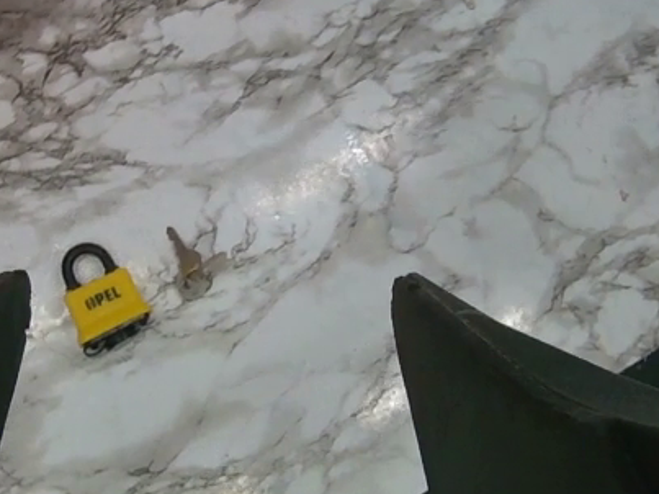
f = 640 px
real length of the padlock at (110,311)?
I'd say 6.7cm.
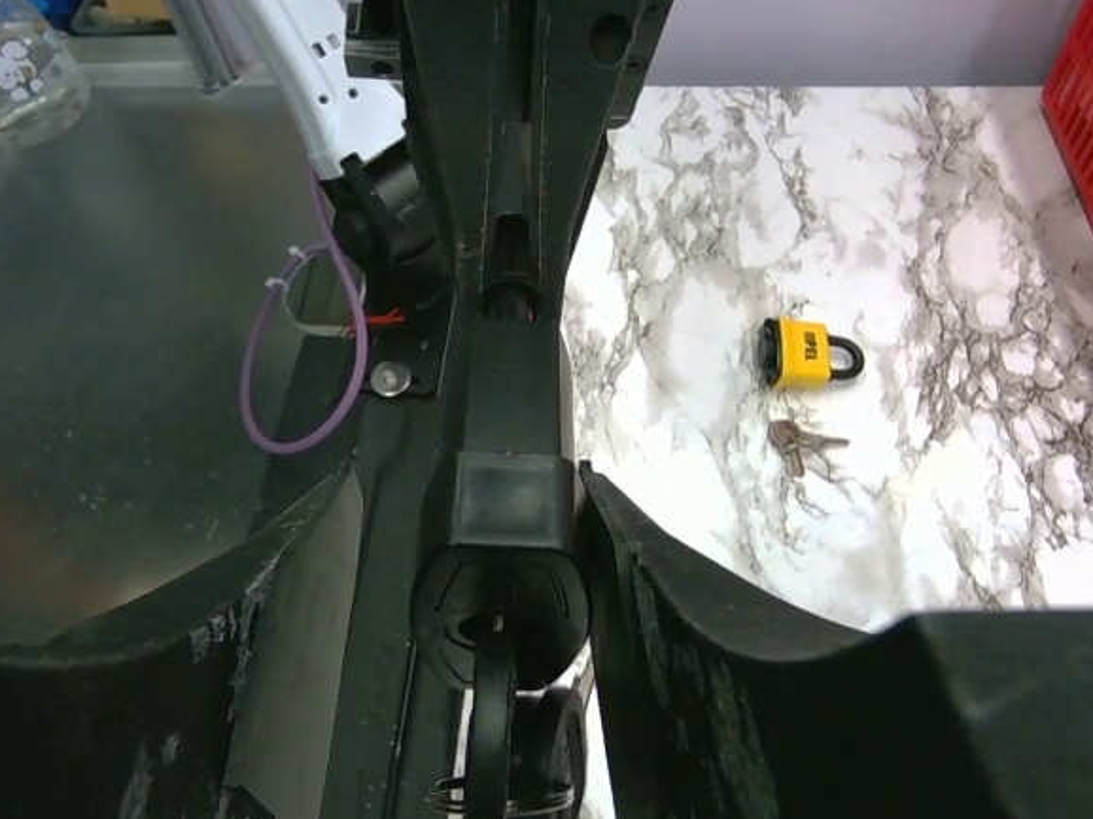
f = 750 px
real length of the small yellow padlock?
I'd say 7.4cm.
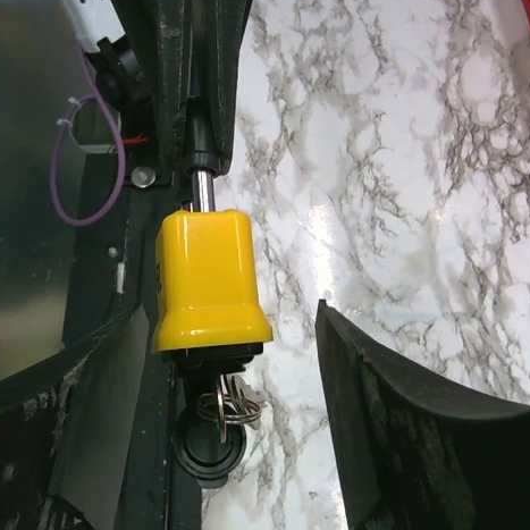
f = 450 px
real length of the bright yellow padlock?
I'd say 3.4cm.
